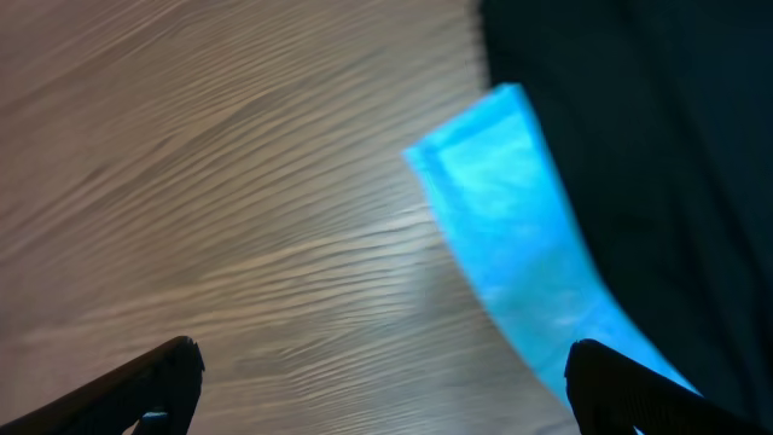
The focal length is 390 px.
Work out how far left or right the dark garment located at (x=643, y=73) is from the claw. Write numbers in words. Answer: Fifteen centimetres to the right
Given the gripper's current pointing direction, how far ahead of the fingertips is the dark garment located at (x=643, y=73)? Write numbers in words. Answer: Seventeen centimetres
